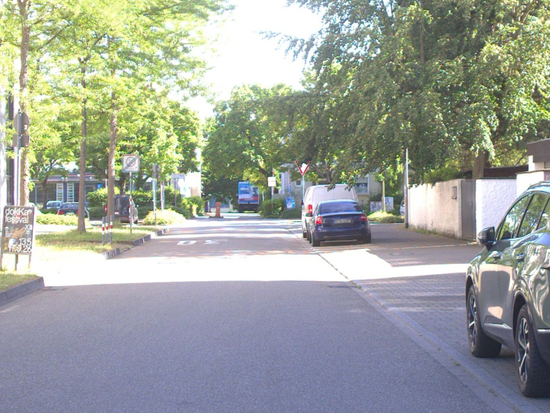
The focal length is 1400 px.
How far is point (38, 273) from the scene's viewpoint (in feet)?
82.3

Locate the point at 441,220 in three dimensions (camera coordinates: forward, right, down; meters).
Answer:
(49.50, 5.90, 0.51)

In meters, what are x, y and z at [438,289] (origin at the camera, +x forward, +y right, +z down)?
(22.86, 2.67, 1.35)

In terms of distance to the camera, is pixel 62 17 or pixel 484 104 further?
pixel 484 104

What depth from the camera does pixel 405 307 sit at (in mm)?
19663

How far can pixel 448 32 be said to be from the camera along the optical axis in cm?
4258

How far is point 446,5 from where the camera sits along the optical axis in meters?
42.0

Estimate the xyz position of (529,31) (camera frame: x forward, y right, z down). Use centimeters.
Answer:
(3987, 728, -497)

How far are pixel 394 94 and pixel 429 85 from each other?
139cm

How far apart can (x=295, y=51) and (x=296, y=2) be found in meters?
1.43

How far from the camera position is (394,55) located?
39.1m

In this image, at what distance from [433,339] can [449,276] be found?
1054 cm

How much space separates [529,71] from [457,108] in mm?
2532

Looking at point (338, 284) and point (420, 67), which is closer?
point (338, 284)

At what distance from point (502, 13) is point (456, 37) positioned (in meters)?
3.08

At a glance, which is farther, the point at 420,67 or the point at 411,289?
the point at 420,67

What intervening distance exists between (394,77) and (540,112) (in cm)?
456

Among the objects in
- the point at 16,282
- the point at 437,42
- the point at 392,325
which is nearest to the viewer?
the point at 392,325

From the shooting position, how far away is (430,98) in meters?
38.3

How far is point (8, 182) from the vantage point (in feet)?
190

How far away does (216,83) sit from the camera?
202 ft

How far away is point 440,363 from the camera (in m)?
12.9

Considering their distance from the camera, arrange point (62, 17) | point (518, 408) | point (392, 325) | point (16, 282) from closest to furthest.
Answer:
point (518, 408) → point (392, 325) → point (16, 282) → point (62, 17)
